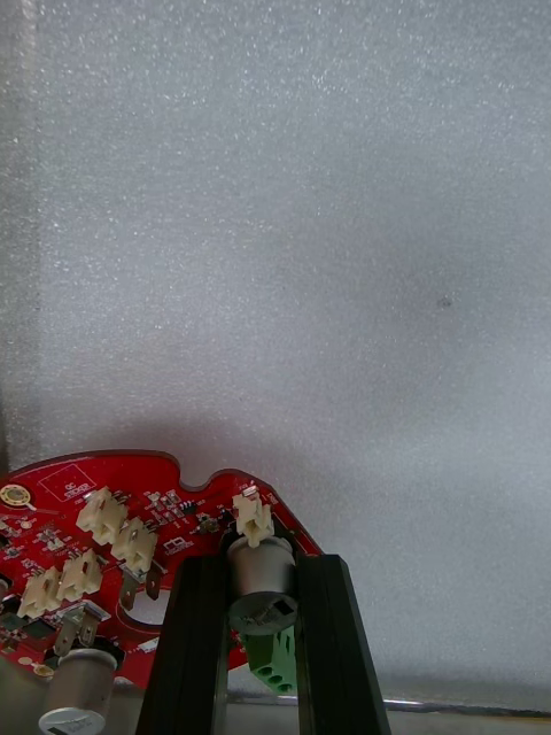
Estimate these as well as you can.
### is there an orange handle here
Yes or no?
no

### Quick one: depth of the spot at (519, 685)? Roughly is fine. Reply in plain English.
That's 17 cm.

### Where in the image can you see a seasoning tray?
I can't see the seasoning tray here.

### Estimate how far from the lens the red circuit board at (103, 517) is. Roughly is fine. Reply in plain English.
10 cm, roughly.

